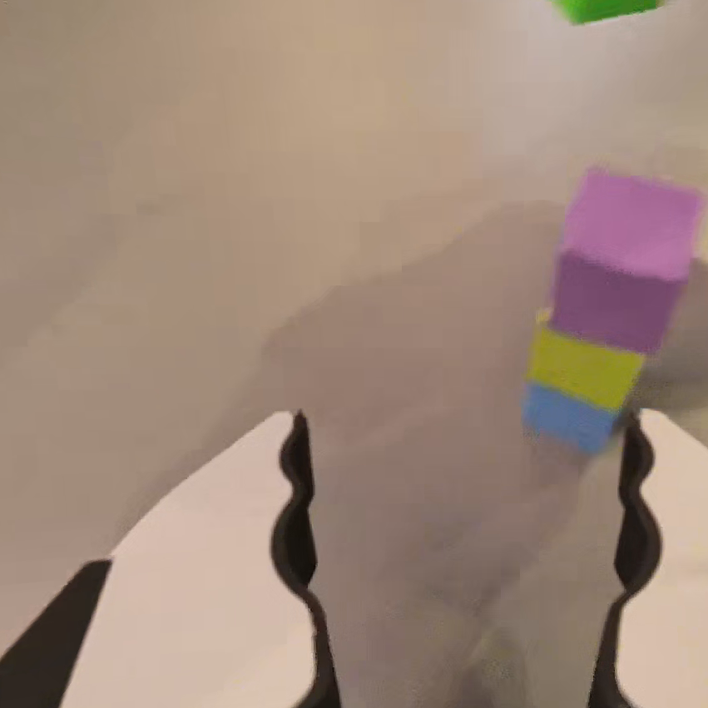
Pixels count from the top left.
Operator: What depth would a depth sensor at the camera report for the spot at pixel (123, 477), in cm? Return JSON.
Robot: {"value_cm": 19.9}
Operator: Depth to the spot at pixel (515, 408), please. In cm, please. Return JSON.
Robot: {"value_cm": 19.7}
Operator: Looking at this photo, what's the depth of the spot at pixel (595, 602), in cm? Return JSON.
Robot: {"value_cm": 16.0}
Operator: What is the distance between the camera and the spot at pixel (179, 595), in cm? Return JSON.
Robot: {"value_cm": 8.4}
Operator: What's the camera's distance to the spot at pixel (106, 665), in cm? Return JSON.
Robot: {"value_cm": 7.5}
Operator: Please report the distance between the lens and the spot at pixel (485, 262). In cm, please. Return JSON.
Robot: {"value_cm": 23.1}
